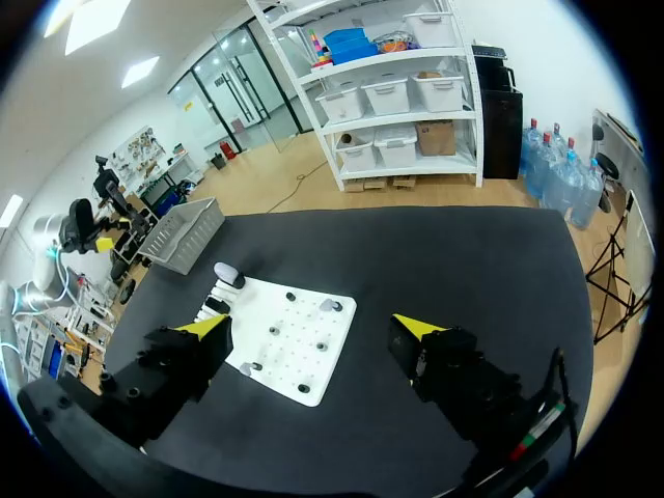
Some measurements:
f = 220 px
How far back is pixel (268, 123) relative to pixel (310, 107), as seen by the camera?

roughly 6.4 ft

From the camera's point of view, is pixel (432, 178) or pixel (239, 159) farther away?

pixel (239, 159)

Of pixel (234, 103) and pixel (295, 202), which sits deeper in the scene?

pixel (234, 103)

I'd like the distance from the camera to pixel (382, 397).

roughly 0.6 ft

